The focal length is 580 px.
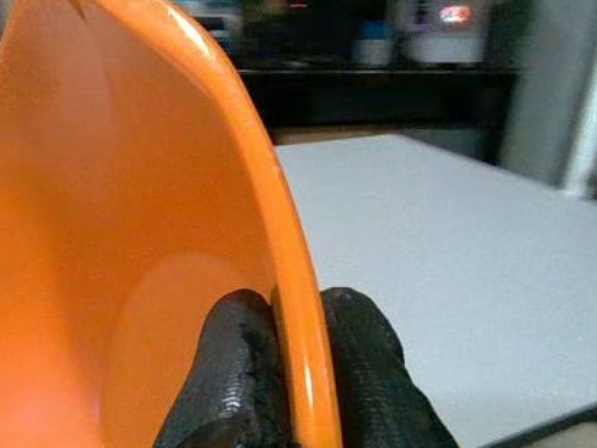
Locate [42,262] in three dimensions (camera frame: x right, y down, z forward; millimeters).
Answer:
(-79, 12, 173)

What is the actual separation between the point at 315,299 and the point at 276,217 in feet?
0.04

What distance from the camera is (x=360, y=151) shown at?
0.96m

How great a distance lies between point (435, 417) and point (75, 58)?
0.10 m

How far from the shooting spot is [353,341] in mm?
76

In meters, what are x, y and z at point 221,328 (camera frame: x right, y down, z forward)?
(-0.010, 0.013, 0.072)

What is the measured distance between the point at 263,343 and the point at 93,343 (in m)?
0.12

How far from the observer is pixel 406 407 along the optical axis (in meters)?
0.07

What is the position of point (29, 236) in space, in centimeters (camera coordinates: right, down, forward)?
(-8.1, 0.4, 17.0)

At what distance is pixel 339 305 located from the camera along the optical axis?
84mm

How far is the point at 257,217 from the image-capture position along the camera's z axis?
7.4 cm

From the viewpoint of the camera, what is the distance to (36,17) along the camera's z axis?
0.12 metres

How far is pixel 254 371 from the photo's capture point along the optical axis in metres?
0.06

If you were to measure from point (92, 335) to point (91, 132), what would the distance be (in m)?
0.07

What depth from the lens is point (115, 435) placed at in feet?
0.55

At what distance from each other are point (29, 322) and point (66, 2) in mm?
108

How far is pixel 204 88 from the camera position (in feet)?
0.26
